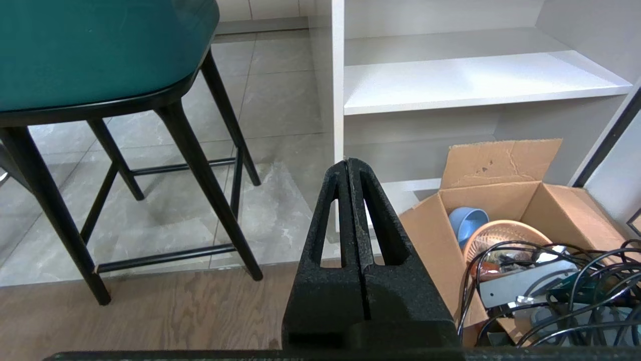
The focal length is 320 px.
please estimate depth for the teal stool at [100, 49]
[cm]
40.2cm
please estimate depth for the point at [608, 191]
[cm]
68.6cm
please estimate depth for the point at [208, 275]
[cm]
85.9cm
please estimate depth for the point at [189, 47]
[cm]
49.6cm
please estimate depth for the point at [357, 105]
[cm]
57.2cm
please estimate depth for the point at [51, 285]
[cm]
85.5cm
